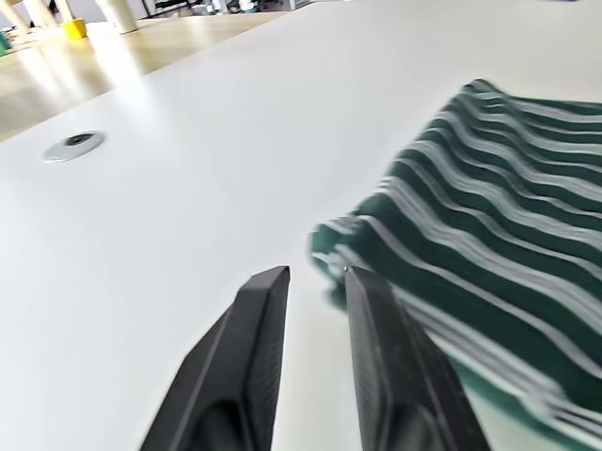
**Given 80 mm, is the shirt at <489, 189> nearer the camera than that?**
No.

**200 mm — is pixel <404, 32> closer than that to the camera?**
No.

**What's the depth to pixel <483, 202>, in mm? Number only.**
160

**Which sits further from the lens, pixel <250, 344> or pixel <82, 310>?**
pixel <82, 310>

